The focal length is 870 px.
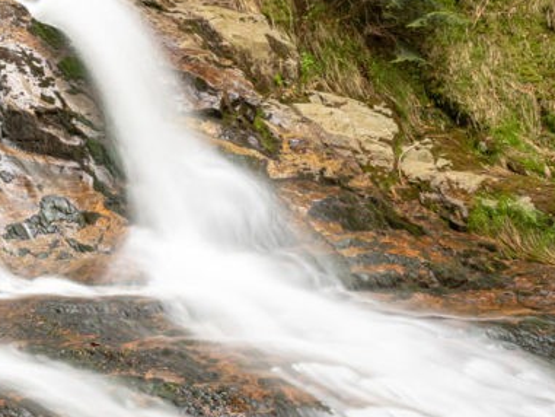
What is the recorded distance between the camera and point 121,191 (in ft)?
29.9

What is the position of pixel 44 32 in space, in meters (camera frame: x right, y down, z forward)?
(-2.76, -2.08, 9.96)

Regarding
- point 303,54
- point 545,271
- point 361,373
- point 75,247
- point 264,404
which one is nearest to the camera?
point 264,404

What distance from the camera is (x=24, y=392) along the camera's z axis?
5.14m

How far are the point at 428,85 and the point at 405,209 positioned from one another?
116 inches

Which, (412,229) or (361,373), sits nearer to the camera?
(361,373)

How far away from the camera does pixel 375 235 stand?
31.7ft

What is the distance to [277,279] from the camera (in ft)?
28.2

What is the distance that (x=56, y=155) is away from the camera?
29.3 feet

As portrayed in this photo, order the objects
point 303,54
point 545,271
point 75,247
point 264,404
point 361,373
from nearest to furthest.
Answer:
point 264,404
point 361,373
point 75,247
point 545,271
point 303,54

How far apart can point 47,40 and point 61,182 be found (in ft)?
7.06

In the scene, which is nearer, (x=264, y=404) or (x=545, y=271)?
(x=264, y=404)

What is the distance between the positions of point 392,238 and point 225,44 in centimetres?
368

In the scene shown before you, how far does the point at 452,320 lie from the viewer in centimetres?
800

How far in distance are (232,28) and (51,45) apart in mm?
2886

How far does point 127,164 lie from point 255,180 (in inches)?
58.0

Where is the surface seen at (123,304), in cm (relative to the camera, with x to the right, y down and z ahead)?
(-126, 77, 698)

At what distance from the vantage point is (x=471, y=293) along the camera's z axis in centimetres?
889

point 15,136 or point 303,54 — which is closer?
point 15,136

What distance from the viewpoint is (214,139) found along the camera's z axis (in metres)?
10.2

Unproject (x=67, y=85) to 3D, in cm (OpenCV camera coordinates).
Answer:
(-239, -140, 963)

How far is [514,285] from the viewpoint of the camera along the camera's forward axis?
9201 mm

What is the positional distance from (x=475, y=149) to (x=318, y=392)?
6606 mm
